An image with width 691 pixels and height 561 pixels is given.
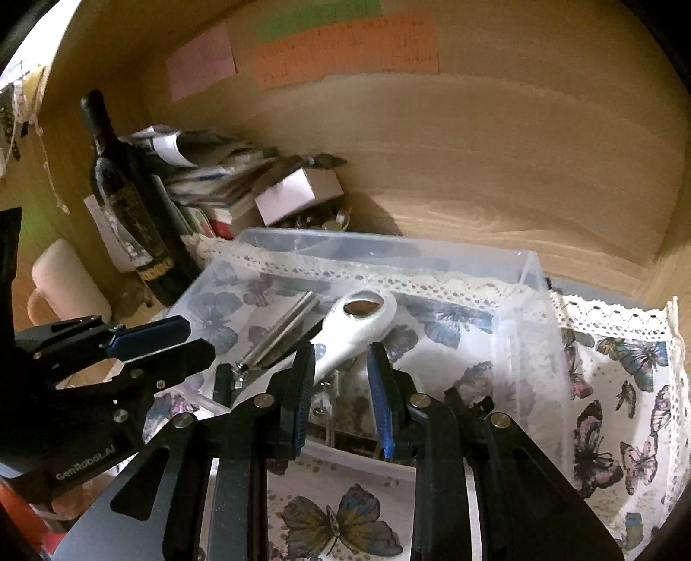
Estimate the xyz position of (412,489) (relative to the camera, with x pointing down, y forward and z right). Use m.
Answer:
(0.128, 0.128, 0.047)

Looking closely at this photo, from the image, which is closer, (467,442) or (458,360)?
(467,442)

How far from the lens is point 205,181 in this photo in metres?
0.237

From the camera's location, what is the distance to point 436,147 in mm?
230

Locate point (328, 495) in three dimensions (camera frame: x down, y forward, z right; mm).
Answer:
(133, 132, -7)

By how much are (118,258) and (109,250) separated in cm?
2.2

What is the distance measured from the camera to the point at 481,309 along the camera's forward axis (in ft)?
0.729

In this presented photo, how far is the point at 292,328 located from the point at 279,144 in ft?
0.751

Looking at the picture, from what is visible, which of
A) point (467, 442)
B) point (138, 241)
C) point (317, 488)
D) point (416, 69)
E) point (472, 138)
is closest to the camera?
point (467, 442)

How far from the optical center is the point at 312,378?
9.9 centimetres

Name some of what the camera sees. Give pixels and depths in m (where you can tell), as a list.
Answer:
- cream mug [65,281]
- dark wine bottle [130,216]: 0.213 m
- clear plastic box [536,276]
- metal tube [285,328]: 0.228 m

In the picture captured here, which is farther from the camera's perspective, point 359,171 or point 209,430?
point 359,171

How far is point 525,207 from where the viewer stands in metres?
0.224

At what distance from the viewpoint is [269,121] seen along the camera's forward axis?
0.277m

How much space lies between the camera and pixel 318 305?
10.06 inches

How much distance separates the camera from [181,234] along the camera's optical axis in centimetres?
28.3

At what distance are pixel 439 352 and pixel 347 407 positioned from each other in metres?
0.086

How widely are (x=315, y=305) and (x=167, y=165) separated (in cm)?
23.8
